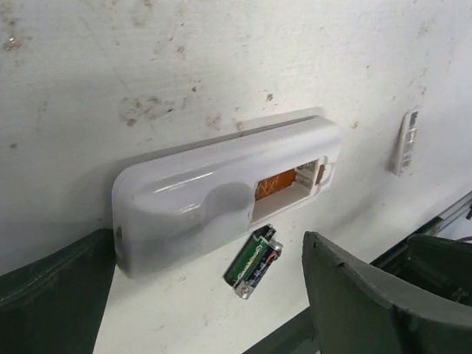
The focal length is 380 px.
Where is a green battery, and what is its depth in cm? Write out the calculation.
Position in the image: (242, 267)
Opposite edges: (230, 285), (269, 226)
Size in the image = √((269 - 230)² + (285 - 226)²) = 71 px
Actual size ≈ 4.2 cm
Distance from the camera = focal length · actual size / size in the image = 380 · 4.2 / 71 = 22.5 cm
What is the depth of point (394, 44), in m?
0.224
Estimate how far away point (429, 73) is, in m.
0.278
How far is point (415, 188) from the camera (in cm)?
40.1
